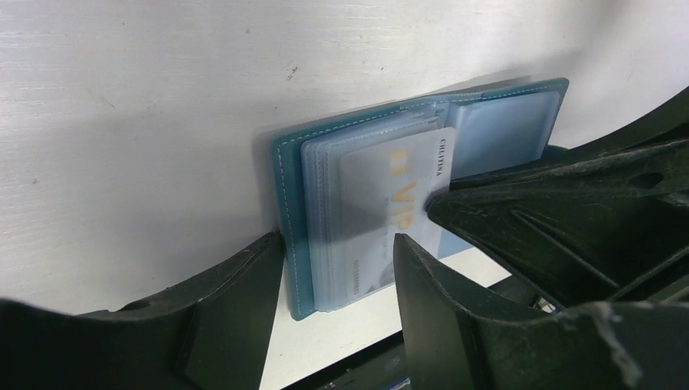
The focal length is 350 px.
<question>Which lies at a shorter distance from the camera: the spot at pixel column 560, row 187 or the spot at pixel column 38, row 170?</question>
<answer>The spot at pixel column 38, row 170.</answer>
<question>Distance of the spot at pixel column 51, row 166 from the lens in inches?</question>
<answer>3.7 inches.</answer>
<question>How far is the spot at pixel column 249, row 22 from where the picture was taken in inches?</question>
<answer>4.0 inches.</answer>
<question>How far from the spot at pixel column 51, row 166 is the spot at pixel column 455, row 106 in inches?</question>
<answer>5.7 inches.</answer>
